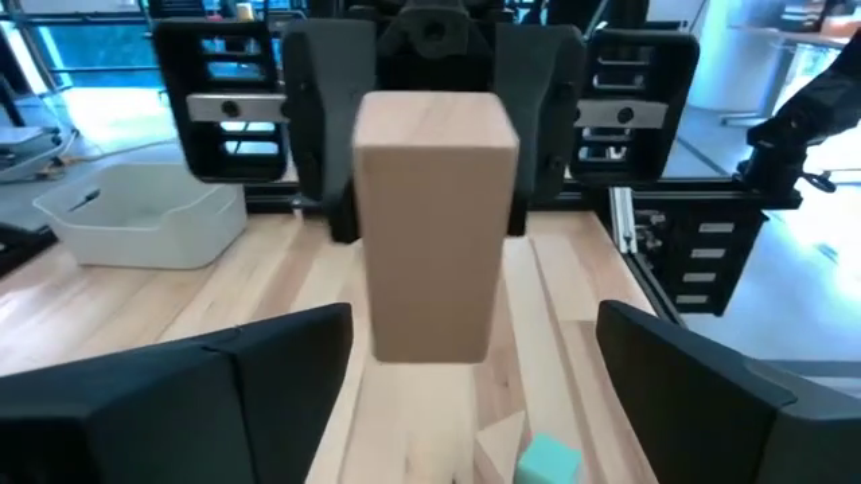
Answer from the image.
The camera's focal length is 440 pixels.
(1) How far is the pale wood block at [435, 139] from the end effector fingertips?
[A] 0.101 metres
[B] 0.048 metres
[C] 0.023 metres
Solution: [B]
